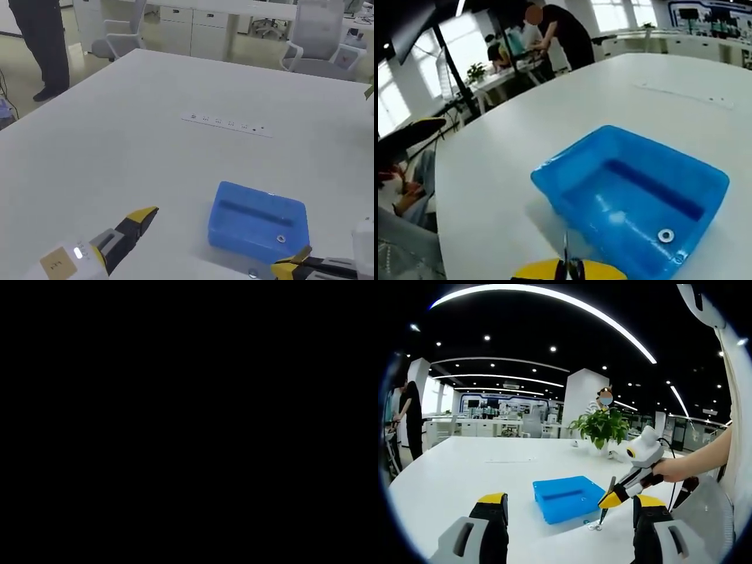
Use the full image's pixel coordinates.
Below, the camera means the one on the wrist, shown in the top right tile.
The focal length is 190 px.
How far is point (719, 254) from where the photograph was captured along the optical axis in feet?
0.348

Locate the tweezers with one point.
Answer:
(566, 261)

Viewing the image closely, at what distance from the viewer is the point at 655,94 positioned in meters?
0.424

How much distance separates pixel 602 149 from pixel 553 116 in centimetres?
23.9

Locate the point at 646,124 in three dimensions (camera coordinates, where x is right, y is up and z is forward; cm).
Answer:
(14.5, 3.3, 32.2)

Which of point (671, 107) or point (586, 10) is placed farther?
point (586, 10)

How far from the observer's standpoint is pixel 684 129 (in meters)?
0.278

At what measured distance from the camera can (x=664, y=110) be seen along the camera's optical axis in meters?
0.349

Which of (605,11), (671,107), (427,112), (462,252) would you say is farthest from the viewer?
(605,11)

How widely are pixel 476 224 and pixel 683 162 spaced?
10.48 inches

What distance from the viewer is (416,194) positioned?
0.759 metres

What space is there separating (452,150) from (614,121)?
1.531ft

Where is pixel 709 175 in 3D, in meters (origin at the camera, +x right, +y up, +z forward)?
(0.129, -0.027, 0.132)

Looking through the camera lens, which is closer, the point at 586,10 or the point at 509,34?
the point at 509,34

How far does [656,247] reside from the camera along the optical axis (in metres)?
0.137

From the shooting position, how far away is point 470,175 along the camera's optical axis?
34.4 cm

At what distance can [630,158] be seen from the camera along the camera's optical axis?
223 mm

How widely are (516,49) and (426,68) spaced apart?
9.589ft
